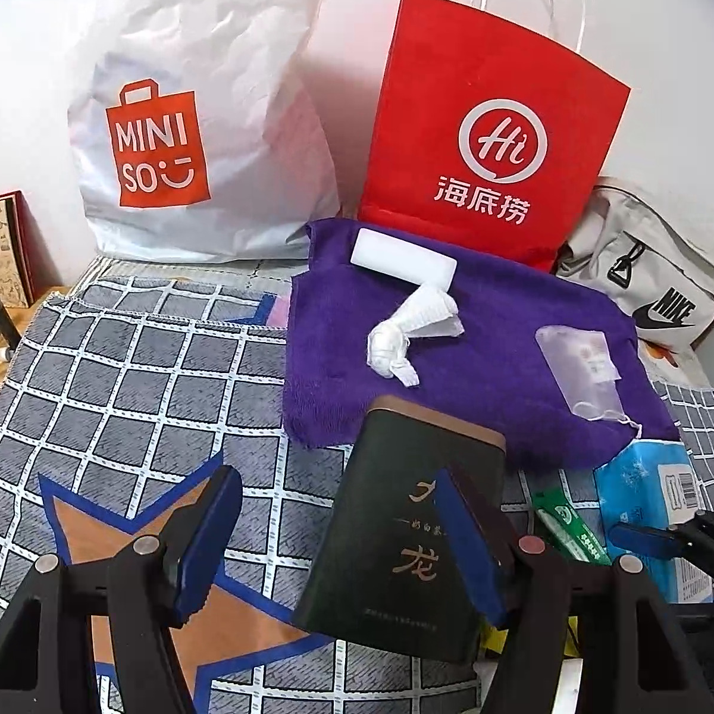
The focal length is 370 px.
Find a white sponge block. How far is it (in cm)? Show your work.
Location: (375, 251)
Endpoints: (355, 244), (453, 276)
Size in pixels = sqrt((453 - 355)**2 + (276 - 244)**2) = 103 px
Actual size ~ 7.9 cm
Distance = focal length * actual size / size in pixels = 370 * 7.9 / 103 = 28.4 cm
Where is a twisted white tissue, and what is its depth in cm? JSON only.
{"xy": [428, 313], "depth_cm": 24.9}
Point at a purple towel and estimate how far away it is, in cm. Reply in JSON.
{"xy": [491, 377], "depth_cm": 27.9}
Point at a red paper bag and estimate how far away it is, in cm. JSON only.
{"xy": [494, 125], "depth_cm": 23.8}
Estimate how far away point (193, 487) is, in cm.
19.9
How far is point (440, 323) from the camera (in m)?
0.260
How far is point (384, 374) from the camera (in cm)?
24.2
